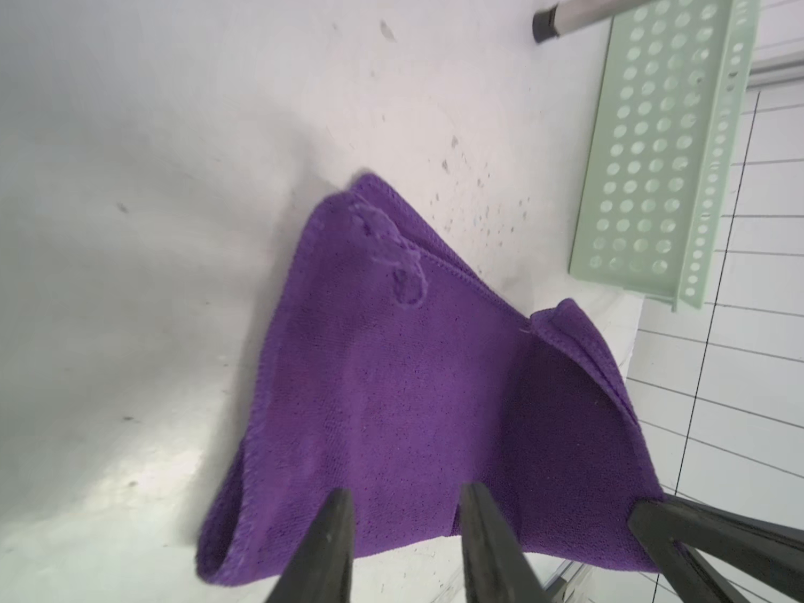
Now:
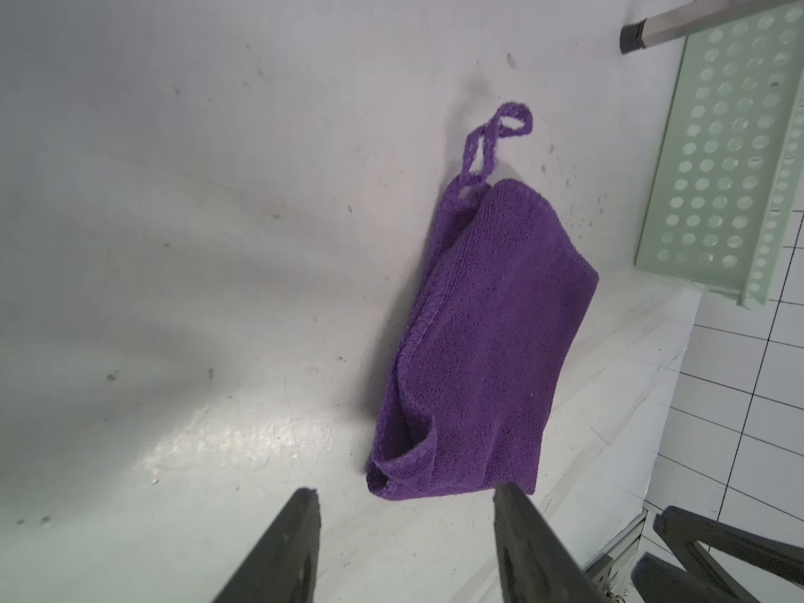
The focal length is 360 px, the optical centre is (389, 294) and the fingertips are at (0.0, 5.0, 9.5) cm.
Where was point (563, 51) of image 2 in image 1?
[461, 30]
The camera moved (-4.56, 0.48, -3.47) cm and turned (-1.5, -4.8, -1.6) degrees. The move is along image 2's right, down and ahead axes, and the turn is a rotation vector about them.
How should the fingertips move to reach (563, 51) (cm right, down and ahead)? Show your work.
Same point in image 1: (461, 30)
Lens distortion: small
Corrected for the turn = (461, 30) rotated by (1.5, 4.8, 1.6) degrees = (503, 12)
Parallax in x = 503 − 563 = -60 px
Pixels from centre = 503 − 389 = 114 px
Depth = (focal length × move right − pixels from centre × move ahead) / parallax = (360 × (-4.56) − 114 × (-3.47)) / (-60) = (-1641.6 − (-395.58)) / (-60) = -1246.02 / (-60) = 20.8 cm
Right of the camera ≈ 10.0 cm
Down from the camera ≈ -13.3 cm
From the fingertips = (right, down, depth) − fingertips = (10.0, -13.3, 20.8) − (0.0, 5.0, 9.5) = (10.0, -18.3, 11.3) cm
Between the fingers? no
